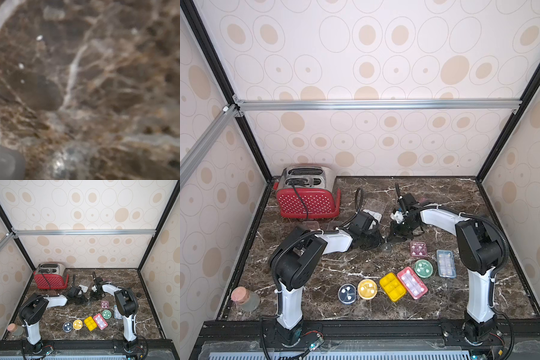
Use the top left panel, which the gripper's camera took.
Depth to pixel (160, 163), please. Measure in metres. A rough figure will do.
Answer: 0.08 m or so.
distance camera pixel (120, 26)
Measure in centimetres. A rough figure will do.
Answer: Pixel (120, 26) sits about 7 cm away.
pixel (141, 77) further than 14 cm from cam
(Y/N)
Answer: N
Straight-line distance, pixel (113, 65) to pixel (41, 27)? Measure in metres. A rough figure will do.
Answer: I'd say 0.02 m.
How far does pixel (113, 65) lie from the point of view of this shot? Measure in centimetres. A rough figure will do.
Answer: Estimated at 8 cm.
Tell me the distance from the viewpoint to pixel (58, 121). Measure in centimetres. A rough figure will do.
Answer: Somewhere near 8 cm.
